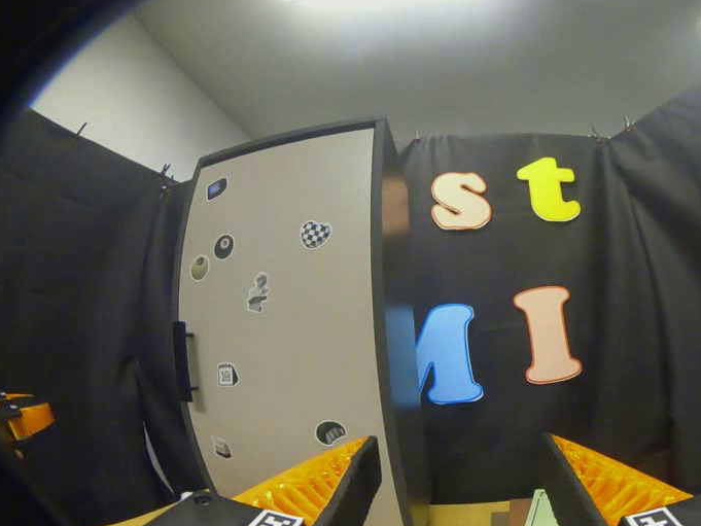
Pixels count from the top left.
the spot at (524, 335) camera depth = 30 inches
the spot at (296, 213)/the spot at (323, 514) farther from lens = The spot at (296, 213)
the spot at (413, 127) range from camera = 54 inches
